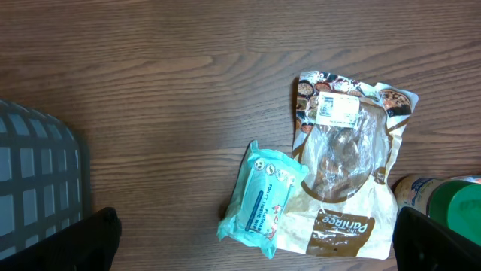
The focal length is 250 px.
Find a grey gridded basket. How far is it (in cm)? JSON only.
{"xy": [43, 154], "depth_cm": 21.0}
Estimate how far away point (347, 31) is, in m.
0.331
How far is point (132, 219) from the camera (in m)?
0.309
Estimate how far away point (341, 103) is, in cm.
29.6
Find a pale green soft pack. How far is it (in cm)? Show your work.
Location: (273, 174)
Endpoints: (243, 243), (281, 152)
Size in the image = √((281 − 243)² + (243 − 152)²) = 99 px
True size ≈ 11.8 cm
Distance = focal length × true size ÷ size in the image = 250 × 11.8 ÷ 99 = 29.8 cm
